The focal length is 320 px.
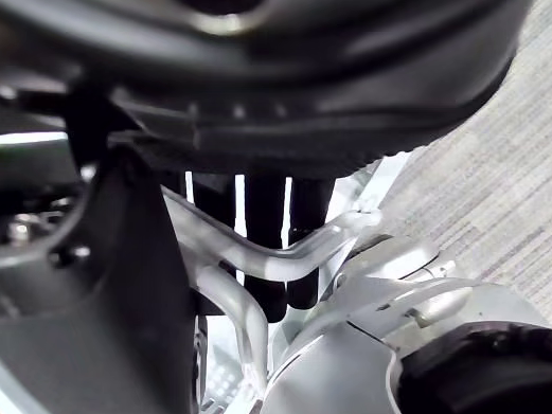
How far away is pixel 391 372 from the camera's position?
11.3cm

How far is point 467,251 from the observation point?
617mm

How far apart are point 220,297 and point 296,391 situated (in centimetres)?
6.7

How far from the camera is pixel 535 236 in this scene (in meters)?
0.60

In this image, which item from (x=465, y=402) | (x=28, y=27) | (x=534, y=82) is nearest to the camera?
(x=28, y=27)

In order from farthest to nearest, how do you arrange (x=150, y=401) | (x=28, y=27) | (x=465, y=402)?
(x=465, y=402) > (x=150, y=401) > (x=28, y=27)

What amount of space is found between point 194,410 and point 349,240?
2.80 inches

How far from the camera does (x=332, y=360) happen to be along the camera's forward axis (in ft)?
0.44

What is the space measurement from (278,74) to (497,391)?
0.11 m

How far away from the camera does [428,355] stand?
12.3 centimetres

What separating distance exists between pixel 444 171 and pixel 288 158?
646mm

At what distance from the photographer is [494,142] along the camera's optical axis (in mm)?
607

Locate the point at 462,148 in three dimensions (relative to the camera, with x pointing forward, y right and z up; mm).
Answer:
(615, 355, 110)

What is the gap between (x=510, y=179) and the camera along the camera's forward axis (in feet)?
1.98

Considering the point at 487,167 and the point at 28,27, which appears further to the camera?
the point at 487,167

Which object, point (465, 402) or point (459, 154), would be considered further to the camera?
point (459, 154)

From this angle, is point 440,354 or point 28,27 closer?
point 28,27

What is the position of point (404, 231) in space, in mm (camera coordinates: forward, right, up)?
(634, 255, -49)

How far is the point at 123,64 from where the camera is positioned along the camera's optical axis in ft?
0.14

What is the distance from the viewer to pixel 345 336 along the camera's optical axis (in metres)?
0.15

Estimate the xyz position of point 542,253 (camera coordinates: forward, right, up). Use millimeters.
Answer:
(598, 504, -88)

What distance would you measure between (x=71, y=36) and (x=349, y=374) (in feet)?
0.42
